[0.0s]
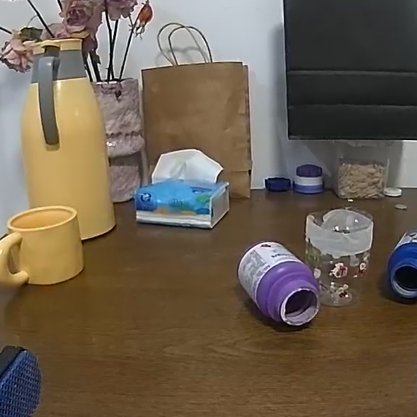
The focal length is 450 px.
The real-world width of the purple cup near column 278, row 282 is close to 6 cm.
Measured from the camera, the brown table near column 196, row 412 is 32 cm away.
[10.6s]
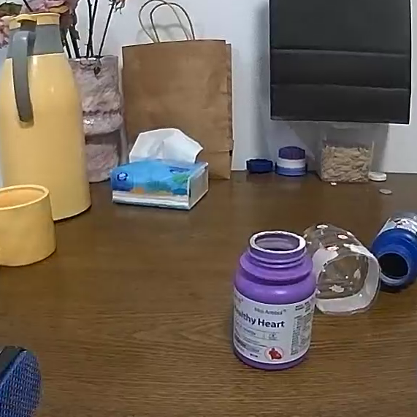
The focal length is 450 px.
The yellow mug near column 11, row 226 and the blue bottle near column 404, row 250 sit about 43 cm from each other.
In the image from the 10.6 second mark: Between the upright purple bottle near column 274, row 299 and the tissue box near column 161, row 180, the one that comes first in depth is the upright purple bottle.
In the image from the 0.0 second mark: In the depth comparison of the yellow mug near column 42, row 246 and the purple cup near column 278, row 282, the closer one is the purple cup.
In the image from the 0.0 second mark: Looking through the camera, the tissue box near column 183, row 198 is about 71 cm away.
